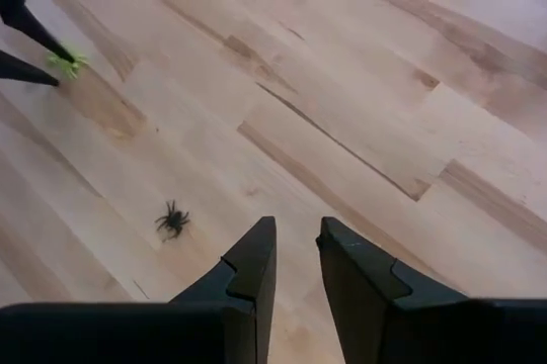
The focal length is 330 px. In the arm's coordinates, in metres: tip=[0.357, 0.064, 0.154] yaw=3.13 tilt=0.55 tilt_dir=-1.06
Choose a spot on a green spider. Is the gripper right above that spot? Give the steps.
Green spider: at (69, 69)
Going straight down, the gripper lands at: (346, 228)
Offset right in the picture ≈ -0.283 m
Offset up in the picture ≈ 0.163 m
Picture right, in the arm's axes = (cos(yaw), sin(yaw)) = (cos(3.13), sin(3.13)) = (-1.000, 0.012)
Picture up, in the arm's axes = (-sin(yaw), cos(yaw)) = (-0.012, -1.000)
Move = offset right · picture right + offset up · picture up = -0.283 · (-1.000, 0.012) + 0.163 · (-0.012, -1.000) = (0.281, -0.166) m
New position = tip + move = (0.357, 0.064) + (0.281, -0.166) = (0.638, -0.102) m
Length of the move = √(0.281² + (-0.166)²) = 0.326 m
Lined up (within 0.02 m)? 0.326 ≥ 0.02, so no
